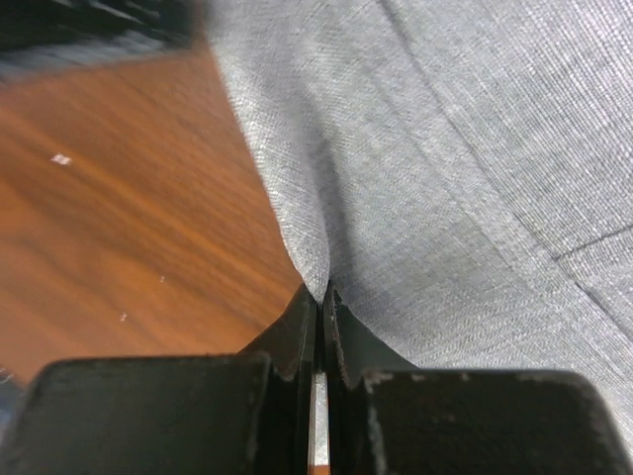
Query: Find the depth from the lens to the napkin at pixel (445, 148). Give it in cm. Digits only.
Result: 11.6
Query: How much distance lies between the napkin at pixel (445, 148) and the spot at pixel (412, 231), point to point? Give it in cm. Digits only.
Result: 2.9
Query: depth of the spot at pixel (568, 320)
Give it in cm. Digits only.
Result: 12.8
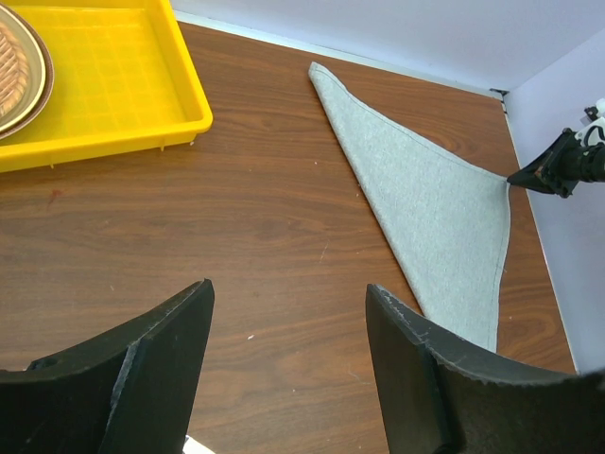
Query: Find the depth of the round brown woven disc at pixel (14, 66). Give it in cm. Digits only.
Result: 40.3
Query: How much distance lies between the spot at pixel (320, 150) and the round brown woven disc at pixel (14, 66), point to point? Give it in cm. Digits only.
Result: 39.9
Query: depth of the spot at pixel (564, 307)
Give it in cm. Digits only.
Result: 76.3
